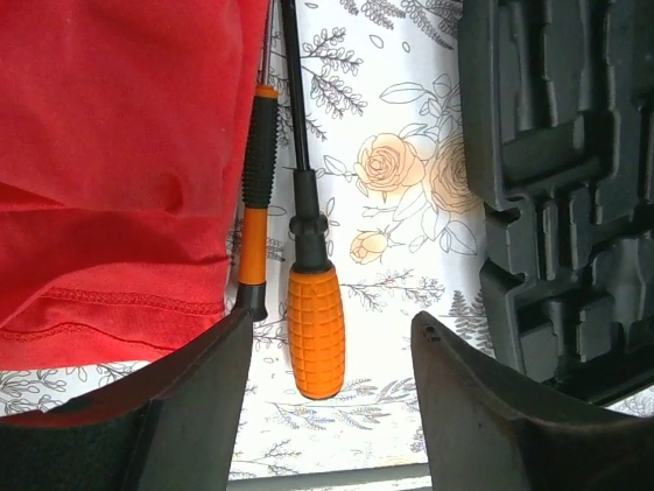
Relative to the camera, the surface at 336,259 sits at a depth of 21.3 centimeters.
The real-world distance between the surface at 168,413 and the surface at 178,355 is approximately 2.8 centimeters.
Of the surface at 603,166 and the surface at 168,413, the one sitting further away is the surface at 603,166.
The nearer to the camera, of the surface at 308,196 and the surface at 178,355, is the surface at 178,355.
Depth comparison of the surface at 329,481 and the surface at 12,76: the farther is the surface at 329,481.
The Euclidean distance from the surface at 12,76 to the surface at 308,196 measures 10.3 centimeters.
